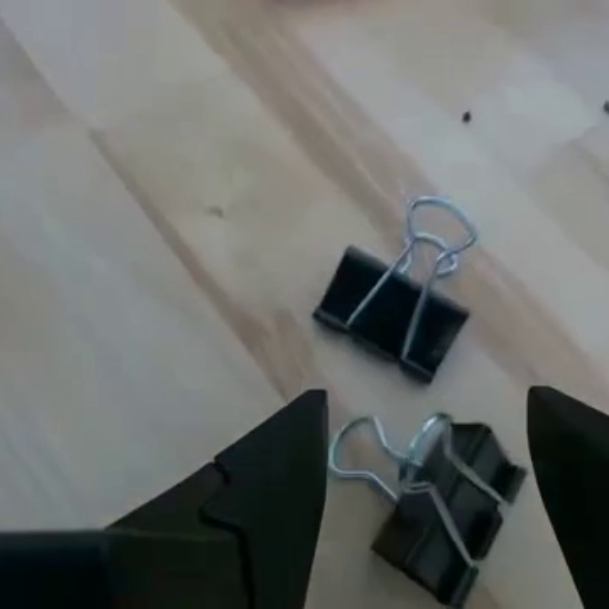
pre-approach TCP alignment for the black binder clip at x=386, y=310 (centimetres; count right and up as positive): -0.7, +1.1
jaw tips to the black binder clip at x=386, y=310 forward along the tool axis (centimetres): 2.4
